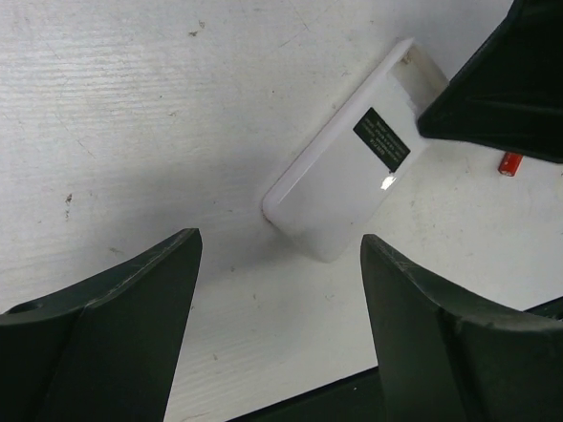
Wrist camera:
Question: Is the red-orange battery on the left or right of the gripper as seen in the photo?
Answer: Right.

Question: Given the gripper's current pointing direction, how far ahead of the fingertips is the red-orange battery? [inches] Round it.
Answer: 4 inches.

